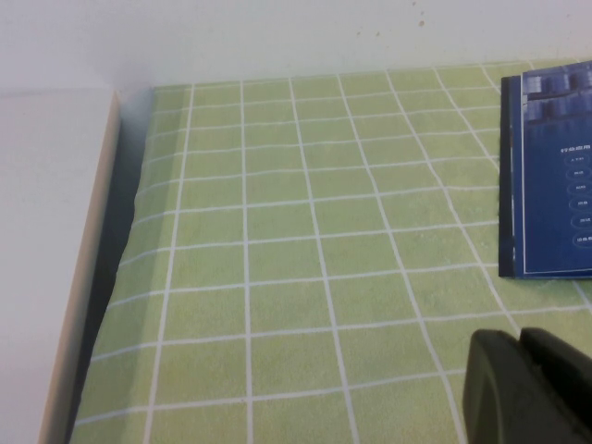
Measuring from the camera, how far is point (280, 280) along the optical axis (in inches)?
14.24

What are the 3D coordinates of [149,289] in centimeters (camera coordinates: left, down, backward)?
(9.2, 3.9, -36.0)

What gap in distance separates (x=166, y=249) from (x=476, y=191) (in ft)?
0.774

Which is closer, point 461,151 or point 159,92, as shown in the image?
point 461,151

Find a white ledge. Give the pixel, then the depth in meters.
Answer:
(46, 259), 0.389 meters

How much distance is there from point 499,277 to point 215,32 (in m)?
0.369

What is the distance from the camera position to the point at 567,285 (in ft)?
1.146

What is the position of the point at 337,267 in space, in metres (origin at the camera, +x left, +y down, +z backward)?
(-0.029, 0.025, -0.369)

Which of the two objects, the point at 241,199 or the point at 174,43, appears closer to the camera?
the point at 241,199

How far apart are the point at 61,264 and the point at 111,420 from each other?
138 mm

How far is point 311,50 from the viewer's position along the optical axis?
0.582 m

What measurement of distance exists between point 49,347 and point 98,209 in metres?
0.149

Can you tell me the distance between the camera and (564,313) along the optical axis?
33.2cm

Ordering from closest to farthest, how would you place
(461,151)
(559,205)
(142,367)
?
(142,367)
(559,205)
(461,151)

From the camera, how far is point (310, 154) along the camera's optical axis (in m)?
0.479

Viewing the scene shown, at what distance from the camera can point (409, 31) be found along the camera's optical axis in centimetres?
57.9

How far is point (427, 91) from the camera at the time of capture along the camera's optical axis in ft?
1.849

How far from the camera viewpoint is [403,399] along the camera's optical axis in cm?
29.1
